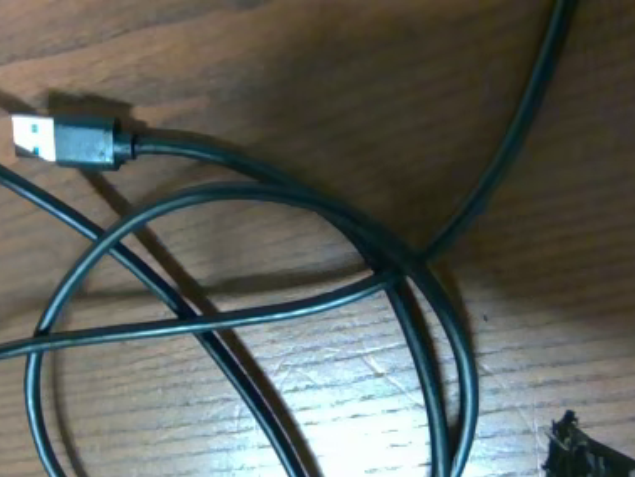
how wide would u say the USB plug located at (86, 143) is
Report lengths in mm. Use a full sentence.
To fit around the USB plug located at (86, 143), the fingers should spread 13 millimeters.
